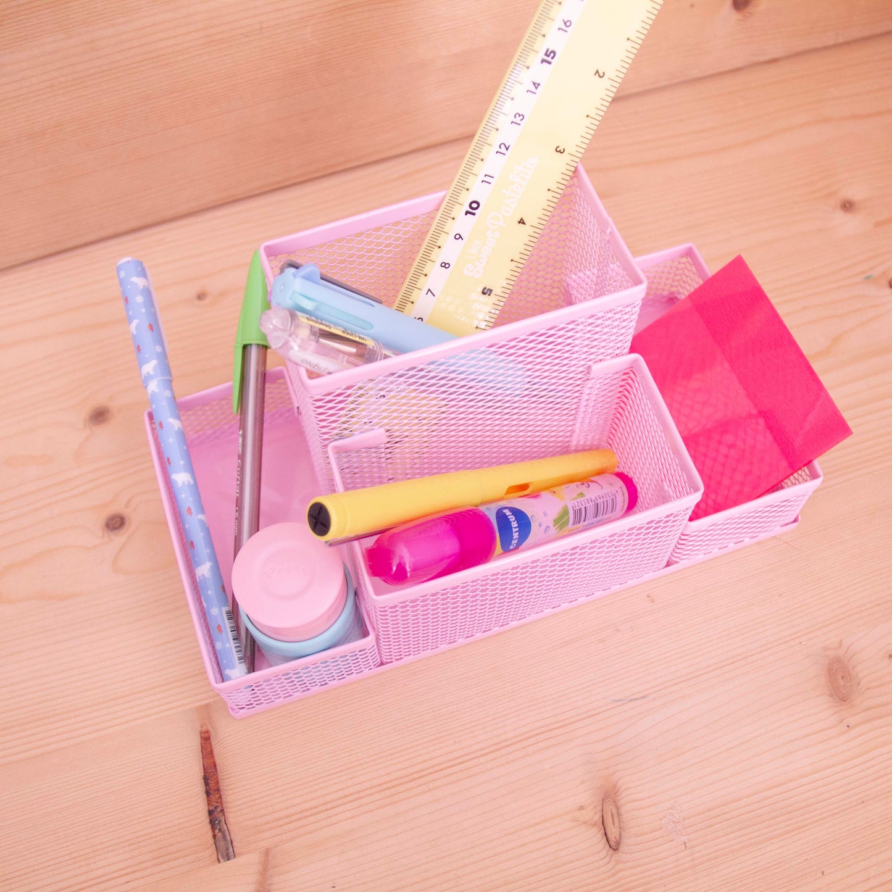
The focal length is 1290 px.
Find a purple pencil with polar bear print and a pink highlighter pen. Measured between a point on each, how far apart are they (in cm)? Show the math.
Purple pencil with polar bear print: pixel (178, 460), depth ≈ 45.0 cm
Pink highlighter pen: pixel (494, 528), depth ≈ 42.1 cm
Offset in the image plane ≈ 11.1 cm
Depth offset = 45.0 - 42.1 = 2.9 cm
Distance = sqrt(offset in the image plane^2 + depth offset^2) = sqrt(11.1^2 + 2.9^2) = 11.5 cm
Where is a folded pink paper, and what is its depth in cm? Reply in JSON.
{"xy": [739, 389], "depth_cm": 45.9}
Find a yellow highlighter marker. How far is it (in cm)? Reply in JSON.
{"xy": [446, 494], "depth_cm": 42.0}
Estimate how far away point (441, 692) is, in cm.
45.7
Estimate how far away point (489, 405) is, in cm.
43.1
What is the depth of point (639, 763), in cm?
44.4
